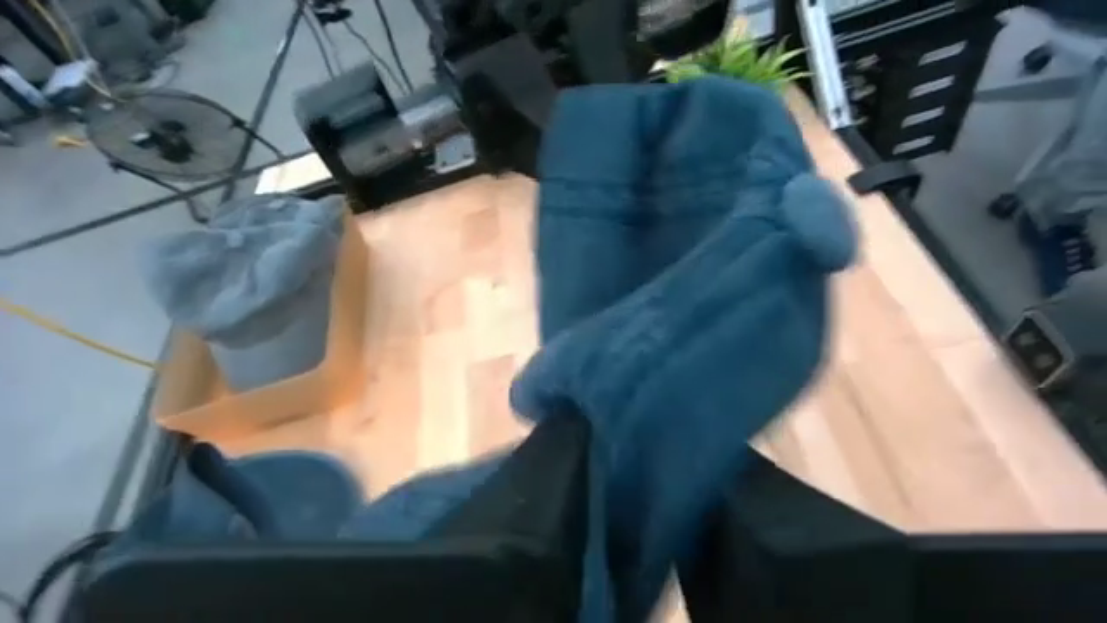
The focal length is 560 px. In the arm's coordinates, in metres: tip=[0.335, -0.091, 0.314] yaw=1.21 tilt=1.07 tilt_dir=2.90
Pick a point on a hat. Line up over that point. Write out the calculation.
Hat: pixel (694, 296)
Where the gripper would land: (609, 415)
Gap right in the image ≈ 0.018 m
Gap up in the image ≈ 0.003 m
Image right, in the arm's axes = (cos(yaw), sin(yaw)) = (cos(1.21), sin(1.21)) = (0.353, 0.936)
Image up, in the arm's axes = (-sin(yaw), cos(yaw)) = (-0.936, 0.353)
Move = gap right · image right + gap up · image up = 0.018 · (0.353, 0.936) + 0.003 · (-0.936, 0.353) = (0.004, 0.018) m
Target = tip + move = (0.335, -0.091) + (0.004, 0.018) = (0.339, -0.073) m
Distance to move = √(0.004² + 0.018²) = 0.018 m
Lined up before the move (within 0.02 m)? 0.018 < 0.02, so yes
